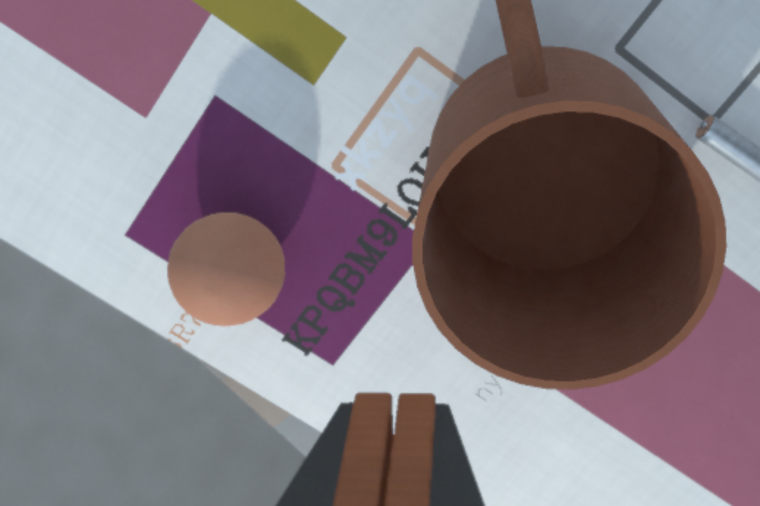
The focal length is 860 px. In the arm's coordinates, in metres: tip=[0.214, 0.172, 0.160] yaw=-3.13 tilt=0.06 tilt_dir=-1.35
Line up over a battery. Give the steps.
Battery: at (748, 157)
Where the gripper would land: (431, 191)
Error right in the picture ≈ 0.114 m
Error up in the picture ≈ -0.010 m, after correcting for the viewing angle (in raw pixels, the point is above the landing spot)
Picture right, in the arm's axes = (cos(yaw), sin(yaw)) = (cos(-3.13), sin(-3.13)) = (-1.000, -0.012)
Picture up, in the arm's axes = (-sin(yaw), cos(yaw)) = (0.012, -1.000)
Move = error right * picture right + error up * picture up = 0.114 * (-1.000, -0.012) + (-0.010) * (0.012, -1.000) = (-0.114, 0.009) m
Target = tip + move = (0.214, 0.172) + (-0.114, 0.009) = (0.100, 0.181) m
Distance to move = sqrt((-0.114)^2 + 0.009^2) = 0.114 m
Lined up already (within 0.02 m)? 0.114 >= 0.02, so no
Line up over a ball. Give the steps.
Ball: at (226, 269)
Where the gripper would land: (431, 191)
Error right in the picture ≈ -0.075 m
Error up in the picture ≈ -0.046 m
Picture right, in the arm's axes = (cos(yaw), sin(yaw)) = (cos(-3.13), sin(-3.13)) = (-1.000, -0.012)
Picture up, in the arm's axes = (-sin(yaw), cos(yaw)) = (0.012, -1.000)
Move = error right * picture right + error up * picture up = -0.075 * (-1.000, -0.012) + (-0.046) * (0.012, -1.000) = (0.074, 0.047) m
Target = tip + move = (0.214, 0.172) + (0.074, 0.047) = (0.288, 0.219) m
Distance to move = sqrt(0.074^2 + 0.047^2) = 0.088 m
Lined up already (within 0.02 m)? 0.088 >= 0.02, so no
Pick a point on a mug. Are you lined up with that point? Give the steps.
Mug: at (562, 216)
Where the gripper would land: (431, 191)
Error right in the picture ≈ 0.048 m
Error up in the picture ≈ -0.038 m
Picture right, in the arm's axes = (cos(yaw), sin(yaw)) = (cos(-3.13), sin(-3.13)) = (-1.000, -0.012)
Picture up, in the arm's axes = (-sin(yaw), cos(yaw)) = (0.012, -1.000)
Move = error right * picture right + error up * picture up = 0.048 * (-1.000, -0.012) + (-0.038) * (0.012, -1.000) = (-0.048, 0.037) m
Target = tip + move = (0.214, 0.172) + (-0.048, 0.037) = (0.166, 0.209) m
Distance to move = sqrt((-0.048)^2 + 0.037^2) = 0.061 m
Lined up (within 0.02 m)? 0.061 >= 0.02, so no
